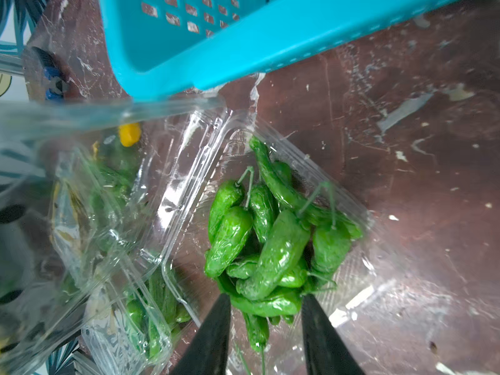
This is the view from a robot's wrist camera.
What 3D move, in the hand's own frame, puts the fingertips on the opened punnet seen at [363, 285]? right: 3.0in; down: 2.0in; forward: 2.1in
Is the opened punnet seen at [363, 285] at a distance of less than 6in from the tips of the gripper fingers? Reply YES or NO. YES
